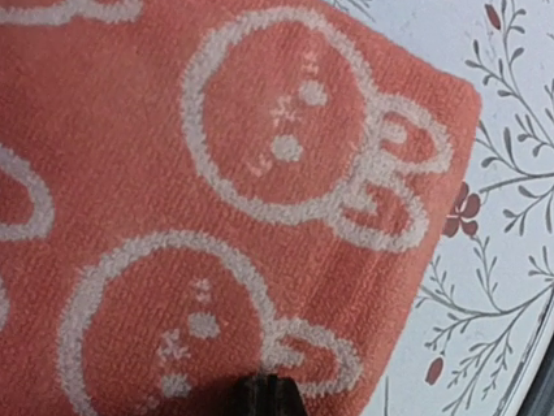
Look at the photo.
Input: how far behind point [176, 256], depth-wise, is point [516, 178]?
Output: ~5.2 centimeters
Input: how far behind point [116, 364], depth-wise, is point [453, 211]?
Output: ~4.6 centimeters
Input: how far behind point [44, 56], depth-wise, is point [520, 152]?
Output: ~6.2 centimeters
Input: Work out how far point [229, 46] is from the camera's viewpoint.
Output: ~9.4 centimeters
Input: need distance point [44, 56] to point [453, 211]
Output: ~11.8 centimeters
